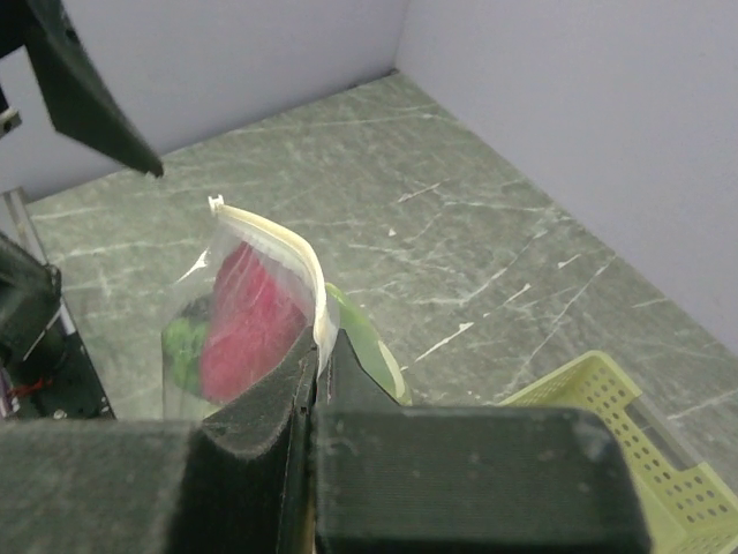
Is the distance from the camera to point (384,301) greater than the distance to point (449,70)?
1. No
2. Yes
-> 1
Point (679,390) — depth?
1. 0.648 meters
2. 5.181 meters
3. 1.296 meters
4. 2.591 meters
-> 1
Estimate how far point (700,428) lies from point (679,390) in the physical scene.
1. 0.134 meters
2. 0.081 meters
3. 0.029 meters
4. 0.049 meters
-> 4
